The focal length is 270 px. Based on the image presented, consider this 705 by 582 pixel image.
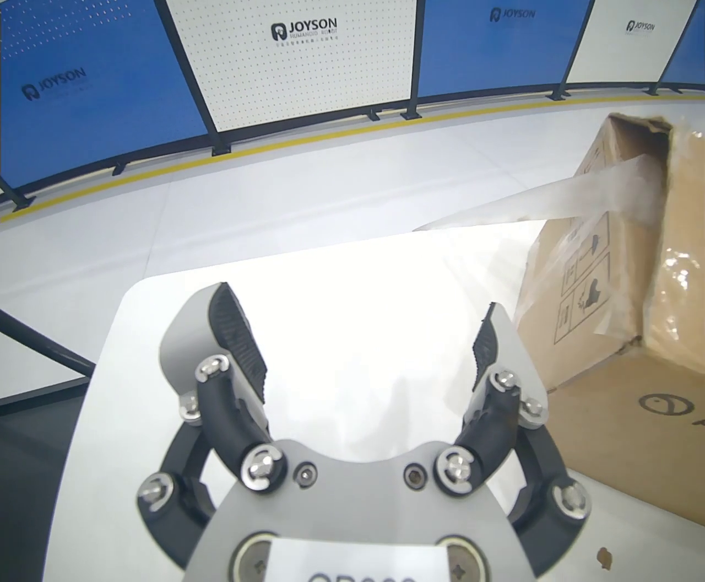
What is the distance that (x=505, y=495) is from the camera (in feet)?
0.62

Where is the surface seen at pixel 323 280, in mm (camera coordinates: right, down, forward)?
(-40, -13, 322)

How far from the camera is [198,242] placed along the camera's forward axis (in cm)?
129.2

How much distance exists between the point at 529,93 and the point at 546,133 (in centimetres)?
69.4

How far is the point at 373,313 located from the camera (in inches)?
11.45

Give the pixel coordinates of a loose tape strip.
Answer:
(528,201)

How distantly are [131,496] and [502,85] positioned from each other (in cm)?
291.3

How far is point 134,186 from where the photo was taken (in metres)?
1.63

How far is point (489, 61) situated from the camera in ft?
6.12

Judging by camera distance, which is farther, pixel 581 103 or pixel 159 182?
pixel 581 103

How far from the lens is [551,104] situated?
2071 mm

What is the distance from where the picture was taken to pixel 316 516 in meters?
0.05

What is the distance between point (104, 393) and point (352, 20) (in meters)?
2.19

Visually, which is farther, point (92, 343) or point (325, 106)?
point (325, 106)

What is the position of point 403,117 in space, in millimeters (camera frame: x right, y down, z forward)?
(363, -1343, 2002)

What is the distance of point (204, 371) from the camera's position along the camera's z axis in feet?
0.24

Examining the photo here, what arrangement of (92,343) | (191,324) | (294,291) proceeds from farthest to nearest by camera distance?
1. (92,343)
2. (294,291)
3. (191,324)

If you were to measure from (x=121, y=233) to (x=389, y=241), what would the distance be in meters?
1.68
